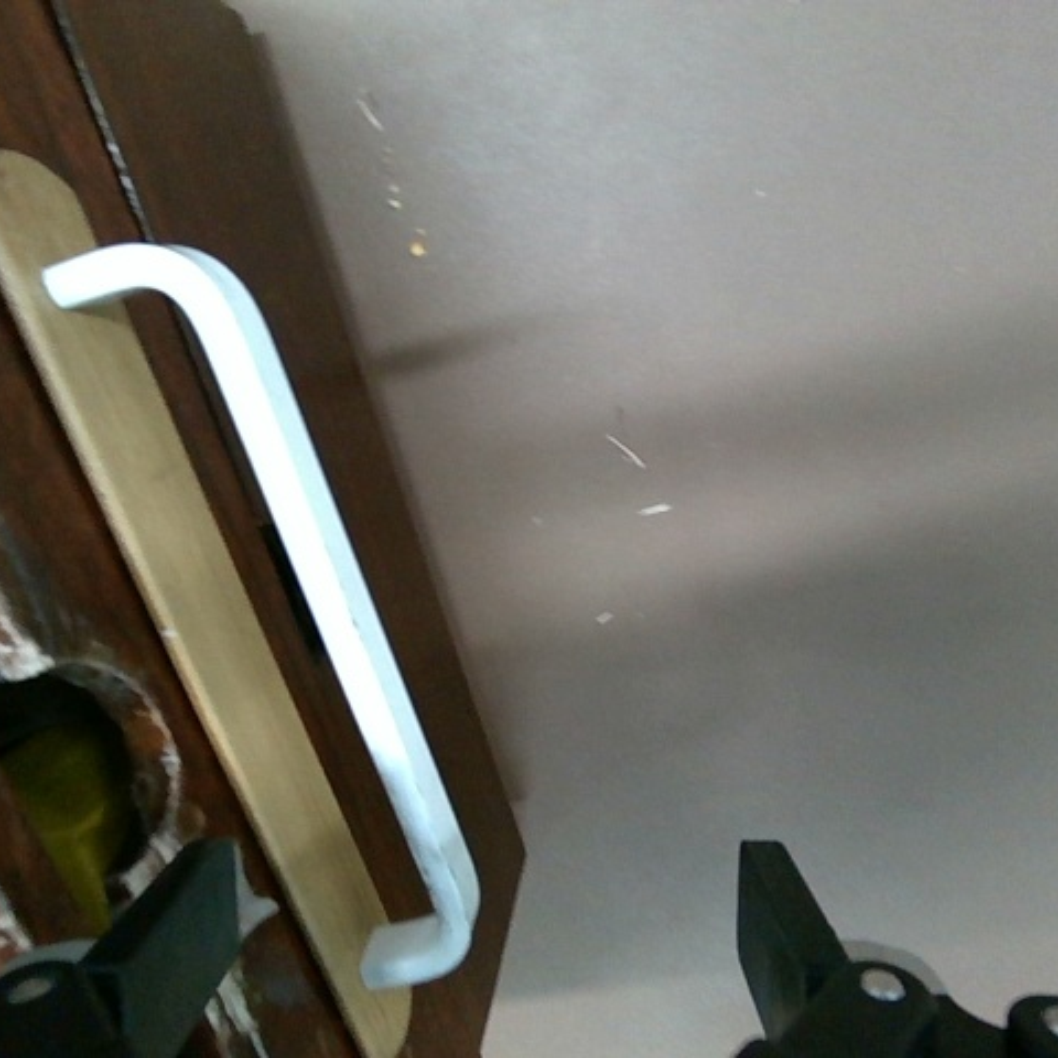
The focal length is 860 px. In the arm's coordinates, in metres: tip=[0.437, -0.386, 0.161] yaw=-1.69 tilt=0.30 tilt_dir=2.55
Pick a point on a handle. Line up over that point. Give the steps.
Handle: pixel (411, 953)
Spot straight below the gripper: (577, 546)
Error right in the picture ≈ -0.023 m
Error up in the picture ≈ -0.041 m
Picture right, in the arm's axes = (cos(yaw), sin(yaw)) = (cos(-1.69), sin(-1.69)) = (-0.119, -0.993)
Picture up, in the arm's axes = (-sin(yaw), cos(yaw)) = (0.993, -0.119)
Move = error right × picture right + error up × picture up = -0.023 × (-0.119, -0.993) + (-0.041) × (0.993, -0.119) = (-0.038, 0.028) m
Target = tip + move = (0.437, -0.386) + (-0.038, 0.028) = (0.399, -0.358) m
Distance to move = √((-0.038)² + 0.028²) = 0.047 m
Lined up before moving (within 0.02 m)? 0.047 ≥ 0.02, so no
